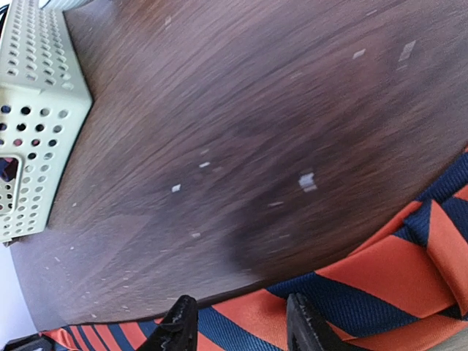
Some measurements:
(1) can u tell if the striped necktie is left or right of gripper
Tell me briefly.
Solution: The answer is right.
